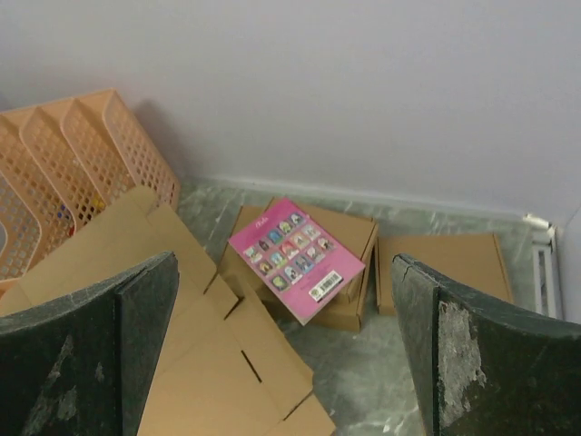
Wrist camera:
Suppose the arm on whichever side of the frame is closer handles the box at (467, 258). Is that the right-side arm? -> yes
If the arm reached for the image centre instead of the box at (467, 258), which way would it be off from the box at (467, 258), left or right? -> left
